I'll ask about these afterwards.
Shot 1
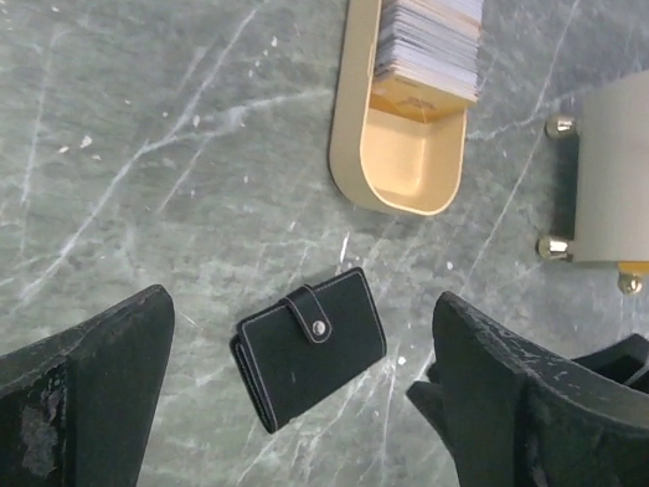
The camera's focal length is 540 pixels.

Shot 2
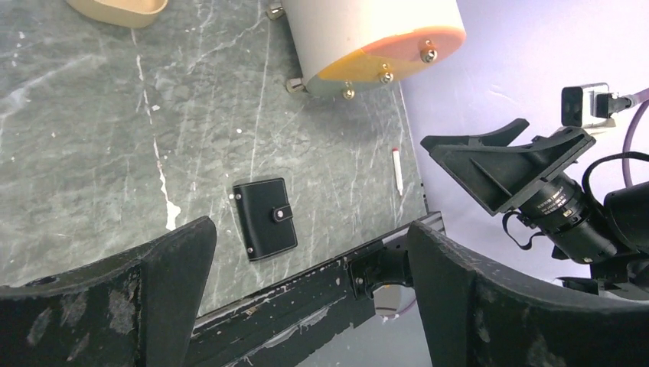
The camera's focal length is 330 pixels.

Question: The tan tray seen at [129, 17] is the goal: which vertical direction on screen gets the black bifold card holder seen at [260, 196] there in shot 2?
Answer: up

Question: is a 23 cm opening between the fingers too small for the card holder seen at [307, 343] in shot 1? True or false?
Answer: false

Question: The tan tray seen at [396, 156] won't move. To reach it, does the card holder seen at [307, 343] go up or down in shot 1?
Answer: up

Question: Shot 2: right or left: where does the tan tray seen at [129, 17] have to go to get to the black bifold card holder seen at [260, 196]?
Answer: right

